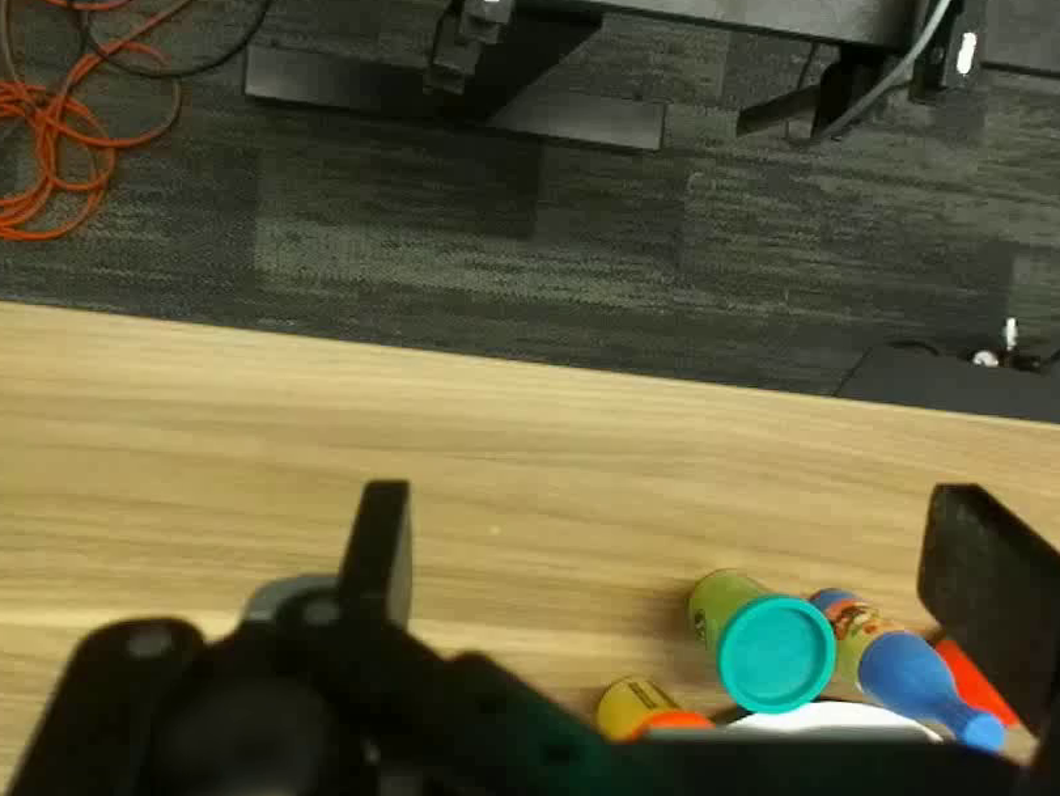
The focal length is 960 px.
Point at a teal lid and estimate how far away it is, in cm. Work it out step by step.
Pixel: (779, 635)
Endpoints: (717, 654), (834, 654)
Apparent size = 834 − 717 = 117 px
Physical size ≈ 5.0 cm
Depth = focal length × physical size ÷ apparent size = 960 × 5.0 ÷ 117 = 41.0 cm
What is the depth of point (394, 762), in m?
0.093
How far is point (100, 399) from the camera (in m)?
0.390
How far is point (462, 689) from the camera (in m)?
0.093
